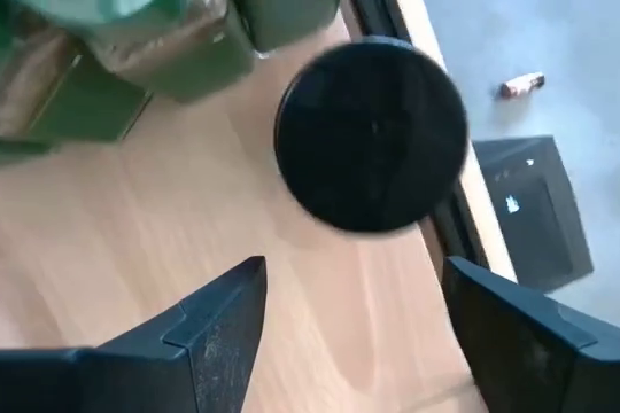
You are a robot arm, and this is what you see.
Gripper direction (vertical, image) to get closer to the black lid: up.
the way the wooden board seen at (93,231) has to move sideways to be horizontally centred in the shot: right.
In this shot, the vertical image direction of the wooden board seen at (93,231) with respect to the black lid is down.
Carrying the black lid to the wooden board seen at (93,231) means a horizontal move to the left in the frame.
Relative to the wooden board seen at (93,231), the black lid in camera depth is closer.
